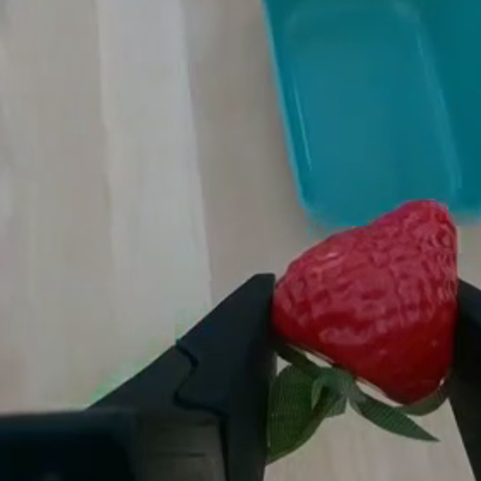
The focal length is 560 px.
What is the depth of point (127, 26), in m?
0.307
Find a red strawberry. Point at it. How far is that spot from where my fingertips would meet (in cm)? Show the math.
Where the fingertips would meet: pixel (367, 308), depth: about 11.0 cm
Red strawberry: pixel (367, 290), depth: about 8.5 cm
Forward = object depth - fingertip depth = 8.5 - 11.0 = -2.5 cm
Right of the fingertips: about -0.2 cm
Down from the fingertips: about -0.7 cm
Total distance = sqrt(forward^2 + right^2 + down^2) = sqrt((-2.5)^2 + (-0.2)^2 + (-0.7)^2) = 2.6 cm
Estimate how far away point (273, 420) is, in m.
0.090
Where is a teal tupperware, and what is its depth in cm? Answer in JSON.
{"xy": [401, 112], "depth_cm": 30.5}
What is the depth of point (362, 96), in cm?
30.5
